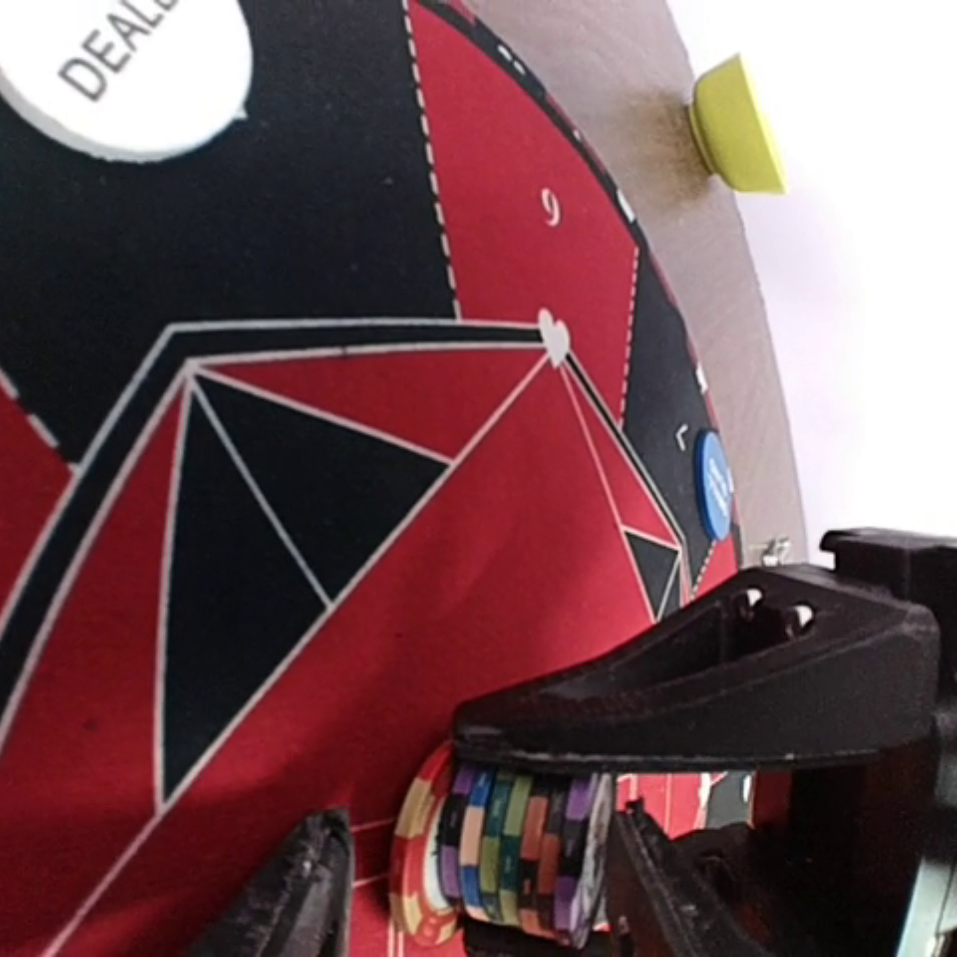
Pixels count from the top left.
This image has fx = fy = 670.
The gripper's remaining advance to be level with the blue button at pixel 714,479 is 20.3 centimetres.
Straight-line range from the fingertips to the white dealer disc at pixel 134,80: 12.3 centimetres.
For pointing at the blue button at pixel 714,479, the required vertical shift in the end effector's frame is down.
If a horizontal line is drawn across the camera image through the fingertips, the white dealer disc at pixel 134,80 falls above it.
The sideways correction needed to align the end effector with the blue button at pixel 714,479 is 10.6 centimetres to the right.
